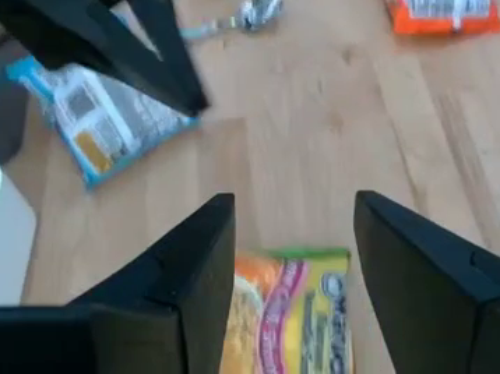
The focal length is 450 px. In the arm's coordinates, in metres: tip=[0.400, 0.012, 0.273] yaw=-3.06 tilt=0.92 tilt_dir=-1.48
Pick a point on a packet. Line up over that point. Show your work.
Packet: at (288, 304)
Where the gripper would land: (271, 342)
Error right in the picture ≈ 0.013 m
Error up in the picture ≈ 0.024 m
Picture right, in the arm's axes = (cos(yaw), sin(yaw)) = (cos(-3.06), sin(-3.06)) = (-0.997, -0.082)
Picture up, in the arm's axes = (-sin(yaw), cos(yaw)) = (0.082, -0.997)
Move = error right * picture right + error up * picture up = 0.013 * (-0.997, -0.082) + 0.024 * (0.082, -0.997) = (-0.011, -0.025) m
Target = tip + move = (0.400, 0.012) + (-0.011, -0.025) = (0.389, -0.013) m
Distance to move = sqrt((-0.011)^2 + (-0.025)^2) = 0.027 m
Lined up before the move (within 0.02 m)? 0.027 >= 0.02, so no
